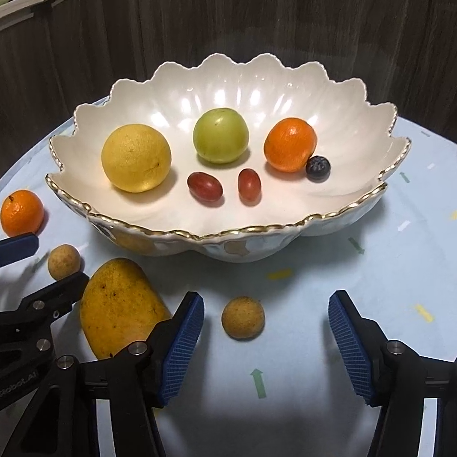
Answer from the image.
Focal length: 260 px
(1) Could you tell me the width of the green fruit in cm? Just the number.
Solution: 4.7
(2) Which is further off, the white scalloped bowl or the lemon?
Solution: white scalloped bowl
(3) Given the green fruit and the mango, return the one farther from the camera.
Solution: green fruit
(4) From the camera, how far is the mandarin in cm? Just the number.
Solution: 19.0
